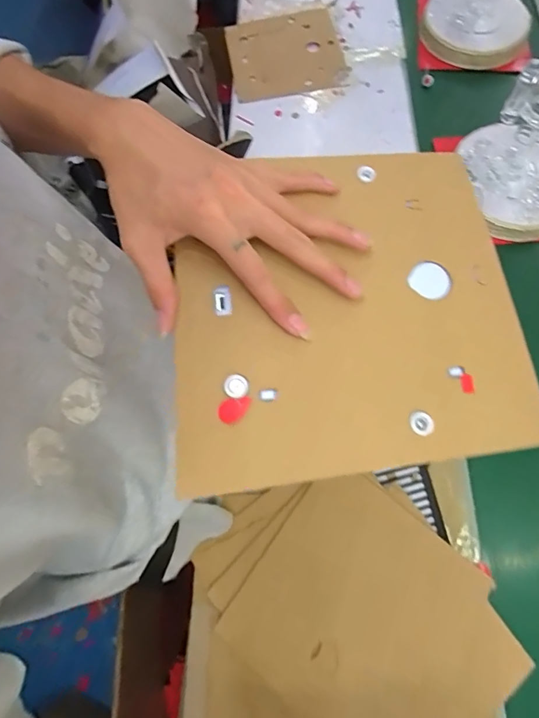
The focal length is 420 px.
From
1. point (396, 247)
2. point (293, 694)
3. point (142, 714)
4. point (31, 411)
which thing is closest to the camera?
point (31, 411)

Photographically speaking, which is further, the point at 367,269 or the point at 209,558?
the point at 209,558

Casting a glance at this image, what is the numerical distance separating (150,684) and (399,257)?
3.443 feet

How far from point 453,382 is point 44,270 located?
0.830 feet

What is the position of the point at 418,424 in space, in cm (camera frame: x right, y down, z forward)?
(8.9, 3.5, 25.2)

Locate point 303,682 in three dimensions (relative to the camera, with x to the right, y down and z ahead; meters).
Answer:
(0.044, 0.334, 0.529)

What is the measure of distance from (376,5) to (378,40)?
0.356ft

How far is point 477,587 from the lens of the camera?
1.701 feet

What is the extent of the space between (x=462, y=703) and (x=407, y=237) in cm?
50.4

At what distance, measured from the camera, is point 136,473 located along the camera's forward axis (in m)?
0.384

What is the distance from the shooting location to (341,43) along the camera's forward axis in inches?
29.85

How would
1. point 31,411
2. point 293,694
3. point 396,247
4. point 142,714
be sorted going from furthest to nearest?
point 142,714 → point 293,694 → point 396,247 → point 31,411

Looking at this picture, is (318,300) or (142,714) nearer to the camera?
(318,300)

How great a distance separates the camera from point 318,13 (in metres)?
0.778

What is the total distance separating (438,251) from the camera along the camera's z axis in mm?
271

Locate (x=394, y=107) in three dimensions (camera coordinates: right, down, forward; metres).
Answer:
(0.239, -0.483, 0.708)

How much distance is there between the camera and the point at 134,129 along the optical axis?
0.248 meters

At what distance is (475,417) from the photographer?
0.825 feet

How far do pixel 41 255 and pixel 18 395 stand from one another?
3.24 inches

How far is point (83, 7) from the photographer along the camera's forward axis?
1.243 metres

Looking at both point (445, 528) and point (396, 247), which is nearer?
point (396, 247)

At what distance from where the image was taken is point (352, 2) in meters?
0.773

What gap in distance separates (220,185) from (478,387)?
7.86 inches
